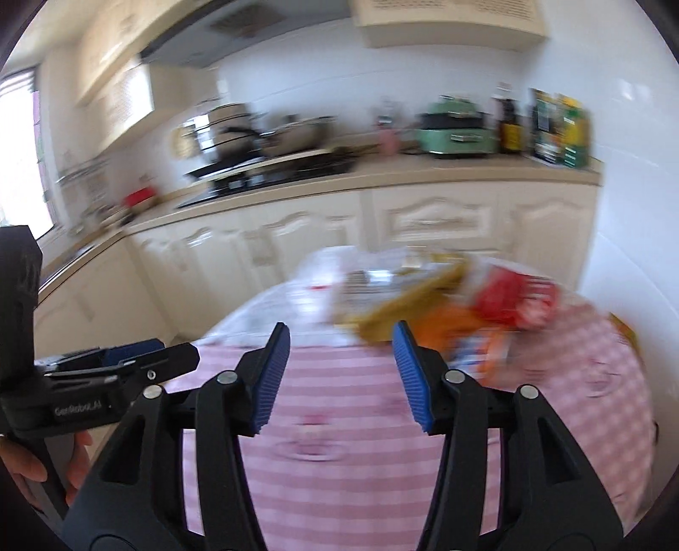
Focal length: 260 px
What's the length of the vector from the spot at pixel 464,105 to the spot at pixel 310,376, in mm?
856
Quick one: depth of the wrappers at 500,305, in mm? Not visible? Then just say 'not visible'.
241
